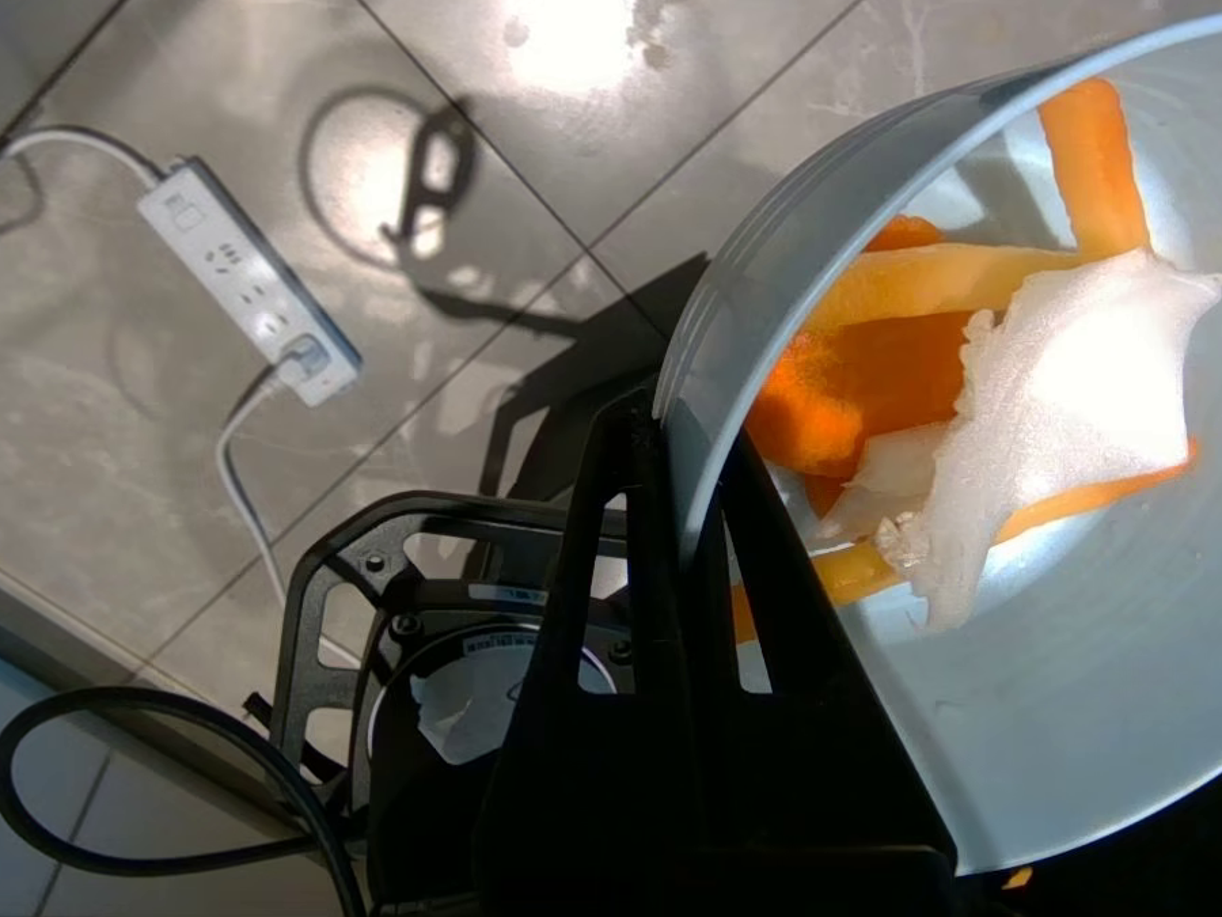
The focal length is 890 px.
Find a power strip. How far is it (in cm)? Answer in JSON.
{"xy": [192, 212], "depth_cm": 69.0}
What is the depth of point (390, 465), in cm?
84.0
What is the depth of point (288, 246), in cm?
74.0
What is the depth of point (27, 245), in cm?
70.9
